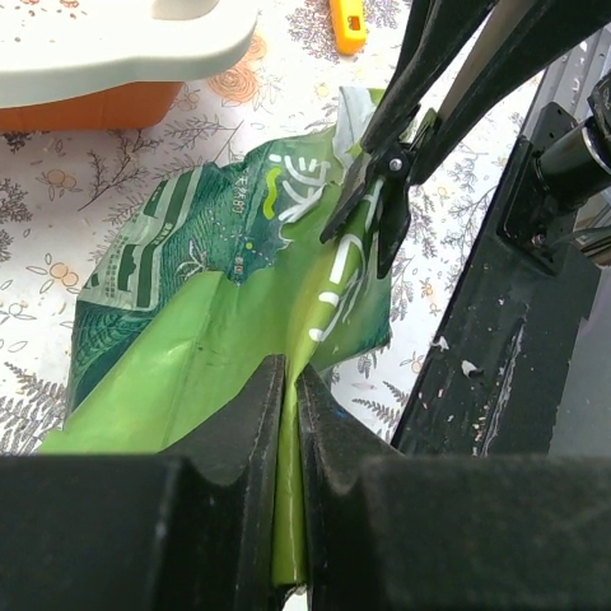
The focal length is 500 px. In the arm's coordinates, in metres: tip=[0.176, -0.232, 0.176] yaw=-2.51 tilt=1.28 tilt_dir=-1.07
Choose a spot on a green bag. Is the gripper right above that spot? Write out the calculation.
Green bag: at (220, 279)
Going straight down, the gripper lands at: (188, 435)
Error right in the image ≈ -0.013 m (as if seen from straight overhead; perspective puts the point's pixel right of the landing spot)
Error up in the image ≈ 0.047 m
Image right, in the arm's axes = (cos(yaw), sin(yaw)) = (cos(-2.51), sin(-2.51)) = (-0.807, -0.590)
Image up, in the arm's axes = (-sin(yaw), cos(yaw)) = (0.590, -0.807)
Move = error right × image right + error up × image up = -0.013 × (-0.807, -0.590) + 0.047 × (0.590, -0.807) = (0.038, -0.030) m
New position = tip + move = (0.176, -0.232) + (0.038, -0.030) = (0.214, -0.262) m
Length of the move = √(0.038² + (-0.030)²) = 0.048 m
Lined up (within 0.02 m)? 0.048 ≥ 0.02, so no
